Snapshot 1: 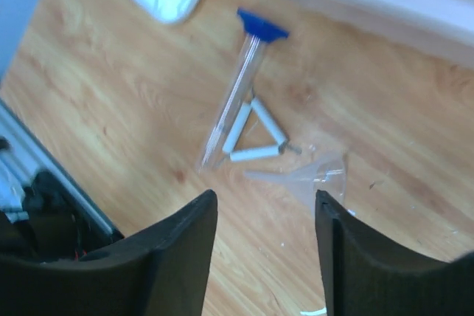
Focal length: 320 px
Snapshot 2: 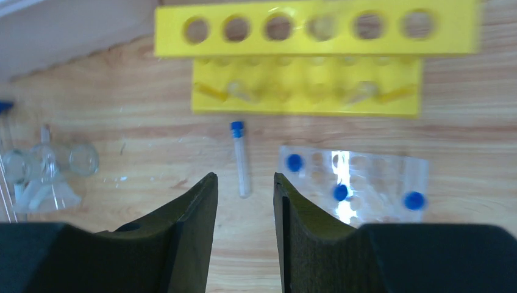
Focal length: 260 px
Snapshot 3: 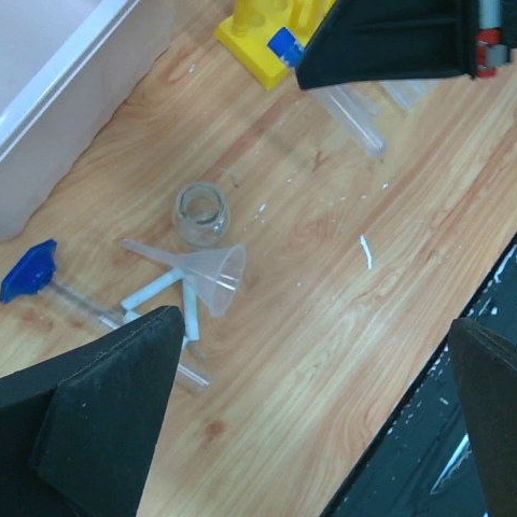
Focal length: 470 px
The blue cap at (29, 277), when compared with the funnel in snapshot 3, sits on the left.
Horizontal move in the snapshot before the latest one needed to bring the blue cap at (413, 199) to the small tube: left.
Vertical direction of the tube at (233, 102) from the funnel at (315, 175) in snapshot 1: up
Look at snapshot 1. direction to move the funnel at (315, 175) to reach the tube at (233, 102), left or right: left
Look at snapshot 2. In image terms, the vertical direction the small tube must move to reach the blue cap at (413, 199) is down.
